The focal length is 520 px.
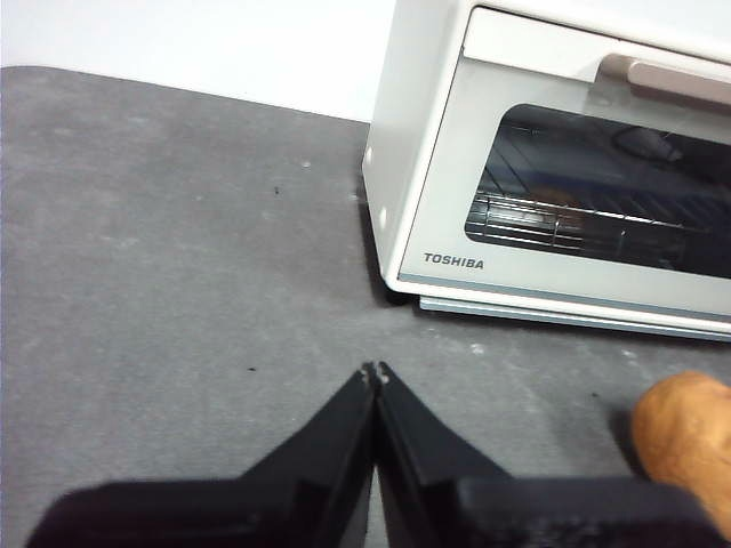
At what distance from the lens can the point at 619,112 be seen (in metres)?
0.289

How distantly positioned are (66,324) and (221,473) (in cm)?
13.2

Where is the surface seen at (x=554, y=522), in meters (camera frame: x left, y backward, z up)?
(-0.018, -0.051, -0.024)

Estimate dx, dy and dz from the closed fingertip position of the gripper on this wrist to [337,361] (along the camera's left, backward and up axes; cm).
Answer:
(2.3, -19.0, -2.3)

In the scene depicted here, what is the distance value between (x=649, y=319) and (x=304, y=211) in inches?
11.50

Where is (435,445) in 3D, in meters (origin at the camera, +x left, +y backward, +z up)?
(-0.010, -0.087, -0.029)

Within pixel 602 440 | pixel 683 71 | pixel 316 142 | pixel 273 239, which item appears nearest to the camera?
pixel 683 71

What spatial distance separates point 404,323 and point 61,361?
0.204 metres

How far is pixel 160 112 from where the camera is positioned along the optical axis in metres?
0.599

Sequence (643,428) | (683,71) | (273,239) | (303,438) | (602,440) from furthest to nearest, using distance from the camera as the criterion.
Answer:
(273,239) > (602,440) > (643,428) > (683,71) > (303,438)

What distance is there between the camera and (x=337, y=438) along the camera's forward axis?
9.0cm

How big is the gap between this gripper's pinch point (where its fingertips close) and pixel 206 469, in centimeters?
14.8

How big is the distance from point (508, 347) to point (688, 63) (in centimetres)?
19.8

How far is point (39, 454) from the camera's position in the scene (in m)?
0.225

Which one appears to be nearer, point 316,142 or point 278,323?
point 278,323

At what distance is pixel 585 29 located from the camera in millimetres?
263

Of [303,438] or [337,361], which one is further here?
[337,361]

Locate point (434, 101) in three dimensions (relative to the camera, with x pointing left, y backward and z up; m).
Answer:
(-0.033, -0.280, 0.094)

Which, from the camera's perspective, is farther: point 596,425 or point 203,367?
point 596,425

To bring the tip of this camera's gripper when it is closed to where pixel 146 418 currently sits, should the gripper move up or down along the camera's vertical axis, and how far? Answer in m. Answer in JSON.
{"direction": "down", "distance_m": 0.040}

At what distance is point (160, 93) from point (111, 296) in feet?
1.414

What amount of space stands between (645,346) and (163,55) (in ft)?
2.064

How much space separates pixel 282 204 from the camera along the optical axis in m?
0.472

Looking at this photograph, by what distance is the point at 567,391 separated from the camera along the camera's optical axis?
0.335 meters

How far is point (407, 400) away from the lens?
0.106m

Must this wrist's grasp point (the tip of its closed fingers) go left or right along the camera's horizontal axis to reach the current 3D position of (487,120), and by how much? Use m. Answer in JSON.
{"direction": "right", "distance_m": 0.061}

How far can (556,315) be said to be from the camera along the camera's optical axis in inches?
14.52
